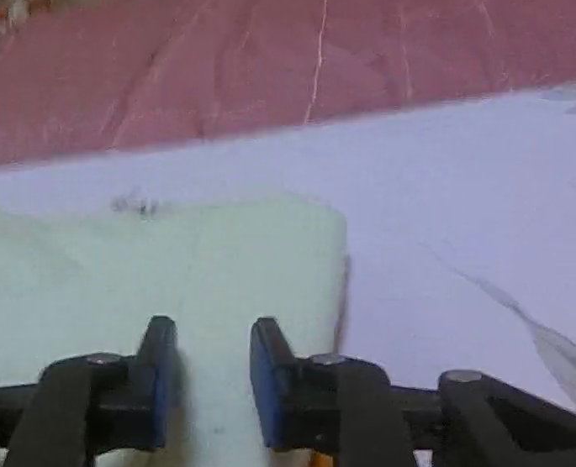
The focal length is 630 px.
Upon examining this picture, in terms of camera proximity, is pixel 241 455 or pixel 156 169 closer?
pixel 241 455

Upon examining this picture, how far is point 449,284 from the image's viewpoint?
0.216 m

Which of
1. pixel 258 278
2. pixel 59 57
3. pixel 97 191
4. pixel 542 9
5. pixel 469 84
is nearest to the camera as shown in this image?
pixel 258 278

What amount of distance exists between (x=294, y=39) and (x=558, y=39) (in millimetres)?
465

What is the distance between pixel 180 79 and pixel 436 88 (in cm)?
46.5

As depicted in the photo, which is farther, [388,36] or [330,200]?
[388,36]

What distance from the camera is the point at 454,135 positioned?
283 millimetres

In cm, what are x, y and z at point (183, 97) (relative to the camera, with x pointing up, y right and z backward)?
(22.4, -17.1, -101.4)

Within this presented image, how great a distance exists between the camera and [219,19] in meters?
1.273

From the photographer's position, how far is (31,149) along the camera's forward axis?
1.047 meters

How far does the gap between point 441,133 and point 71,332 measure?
19.4 cm

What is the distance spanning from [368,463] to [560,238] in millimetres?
177

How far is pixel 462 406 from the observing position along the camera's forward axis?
0.085 meters

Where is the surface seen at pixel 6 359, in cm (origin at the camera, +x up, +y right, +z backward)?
(-3.7, -7.8, -16.2)

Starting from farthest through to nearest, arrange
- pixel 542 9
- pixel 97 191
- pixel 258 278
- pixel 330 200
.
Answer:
pixel 542 9, pixel 97 191, pixel 330 200, pixel 258 278

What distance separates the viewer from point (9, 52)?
1.625 m

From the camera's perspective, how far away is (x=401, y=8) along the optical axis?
109.9 cm

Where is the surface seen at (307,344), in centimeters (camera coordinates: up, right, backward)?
(-2.8, 0.5, -15.6)

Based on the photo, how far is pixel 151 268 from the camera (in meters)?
0.181

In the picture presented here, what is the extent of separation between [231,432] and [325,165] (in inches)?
6.68

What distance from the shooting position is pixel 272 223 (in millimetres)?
189

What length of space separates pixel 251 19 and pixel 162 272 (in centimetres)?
115.1

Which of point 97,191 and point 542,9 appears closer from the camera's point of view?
point 97,191
